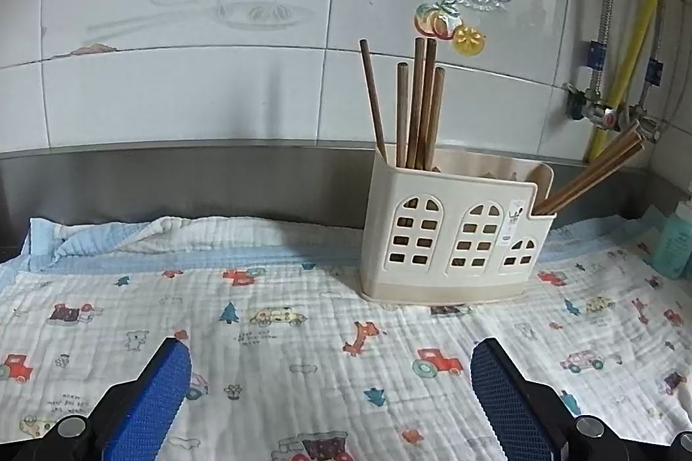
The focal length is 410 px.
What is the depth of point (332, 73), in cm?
42.8
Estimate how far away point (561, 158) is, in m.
0.550
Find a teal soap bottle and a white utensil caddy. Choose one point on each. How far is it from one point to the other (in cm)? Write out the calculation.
Teal soap bottle: at (677, 240), depth ≈ 46.1 cm
White utensil caddy: at (458, 234), depth ≈ 35.8 cm
Gap in the image plane ≈ 42.8 cm
Depth gap = 46.1 - 35.8 = 10.3 cm
Straight-line distance = √(gap in the image plane² + depth gap²) = √(42.8² + 10.3²) = 44.0 cm
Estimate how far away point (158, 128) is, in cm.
41.5
